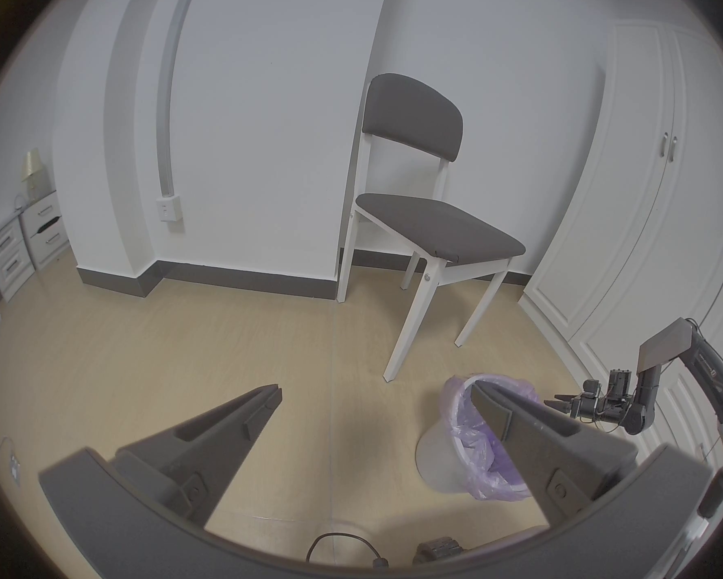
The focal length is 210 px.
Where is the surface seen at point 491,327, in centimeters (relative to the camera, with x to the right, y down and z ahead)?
(59.9, 17.9, 86.3)

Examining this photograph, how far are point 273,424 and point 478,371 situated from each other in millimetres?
667

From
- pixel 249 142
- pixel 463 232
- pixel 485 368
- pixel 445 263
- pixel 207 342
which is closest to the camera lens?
pixel 445 263

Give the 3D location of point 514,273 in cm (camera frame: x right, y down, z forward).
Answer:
(101.7, -10.5, 119.7)

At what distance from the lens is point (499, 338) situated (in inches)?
32.06

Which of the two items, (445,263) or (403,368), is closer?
(445,263)

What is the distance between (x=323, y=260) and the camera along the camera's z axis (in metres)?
0.745

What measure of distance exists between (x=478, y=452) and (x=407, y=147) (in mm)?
1003

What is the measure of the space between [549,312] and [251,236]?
53.96 inches

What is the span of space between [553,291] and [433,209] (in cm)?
84.1

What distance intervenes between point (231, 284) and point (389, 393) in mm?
713

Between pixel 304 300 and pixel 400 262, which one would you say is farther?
pixel 400 262

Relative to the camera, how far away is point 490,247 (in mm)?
392

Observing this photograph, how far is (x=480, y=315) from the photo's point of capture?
0.653m

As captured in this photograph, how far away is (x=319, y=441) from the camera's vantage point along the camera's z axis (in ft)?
1.413

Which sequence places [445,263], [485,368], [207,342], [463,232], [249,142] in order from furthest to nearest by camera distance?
1. [485,368]
2. [207,342]
3. [249,142]
4. [463,232]
5. [445,263]

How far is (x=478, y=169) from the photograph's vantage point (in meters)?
0.815

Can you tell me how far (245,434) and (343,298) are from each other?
763 millimetres

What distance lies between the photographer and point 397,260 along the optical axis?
3.550ft

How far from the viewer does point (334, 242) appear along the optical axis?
2.321 ft

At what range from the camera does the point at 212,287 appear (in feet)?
2.516

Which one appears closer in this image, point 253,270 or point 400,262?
point 253,270

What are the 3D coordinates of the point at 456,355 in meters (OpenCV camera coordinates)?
(0.345, 0.242, 0.709)
